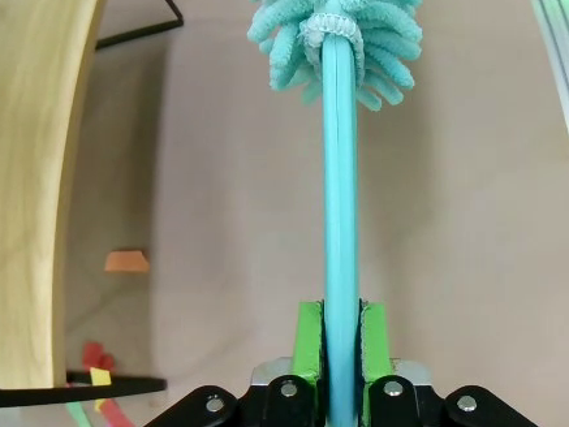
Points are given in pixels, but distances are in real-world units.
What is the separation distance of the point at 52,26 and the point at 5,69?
58mm

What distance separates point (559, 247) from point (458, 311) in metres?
0.107

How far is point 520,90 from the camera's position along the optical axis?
0.405 meters

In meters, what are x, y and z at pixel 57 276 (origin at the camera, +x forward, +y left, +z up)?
(0.295, 0.155, -0.043)

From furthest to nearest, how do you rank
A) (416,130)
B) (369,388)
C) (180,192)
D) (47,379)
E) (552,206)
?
(180,192) → (416,130) → (552,206) → (47,379) → (369,388)

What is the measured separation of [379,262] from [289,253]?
0.080 metres

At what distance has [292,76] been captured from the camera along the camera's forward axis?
16.6cm

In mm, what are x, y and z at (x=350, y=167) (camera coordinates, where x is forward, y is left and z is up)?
(135, -19, 13)

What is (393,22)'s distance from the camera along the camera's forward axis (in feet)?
0.479

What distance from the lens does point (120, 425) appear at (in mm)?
421

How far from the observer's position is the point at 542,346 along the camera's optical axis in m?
0.346

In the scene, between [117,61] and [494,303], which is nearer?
[494,303]

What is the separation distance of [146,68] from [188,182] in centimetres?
16.3

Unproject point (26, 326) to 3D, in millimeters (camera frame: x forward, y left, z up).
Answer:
(286, 178, -77)

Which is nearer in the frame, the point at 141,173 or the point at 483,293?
the point at 483,293

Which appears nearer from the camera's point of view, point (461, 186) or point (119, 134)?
point (461, 186)

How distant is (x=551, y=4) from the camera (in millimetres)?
563

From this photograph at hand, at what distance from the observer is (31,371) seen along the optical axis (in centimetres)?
27.7

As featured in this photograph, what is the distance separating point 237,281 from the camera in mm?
428

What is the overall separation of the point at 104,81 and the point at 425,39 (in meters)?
0.374

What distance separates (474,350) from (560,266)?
10.6 cm

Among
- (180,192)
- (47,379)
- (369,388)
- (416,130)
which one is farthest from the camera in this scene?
(180,192)

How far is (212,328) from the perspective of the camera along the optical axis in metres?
0.423
